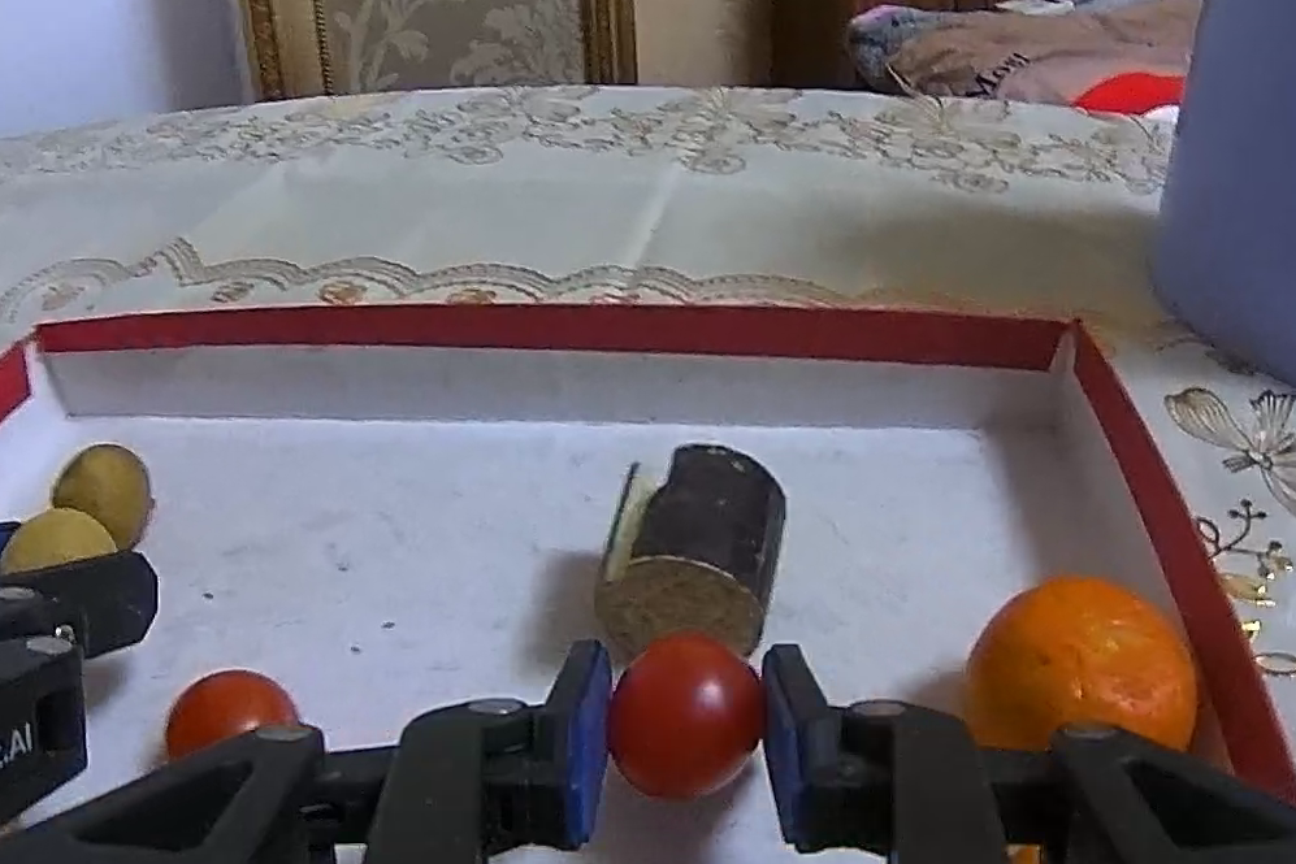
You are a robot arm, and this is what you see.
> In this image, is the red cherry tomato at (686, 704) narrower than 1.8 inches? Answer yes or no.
yes
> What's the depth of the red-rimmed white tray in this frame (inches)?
9.5 inches
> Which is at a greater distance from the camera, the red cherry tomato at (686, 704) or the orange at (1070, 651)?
the orange
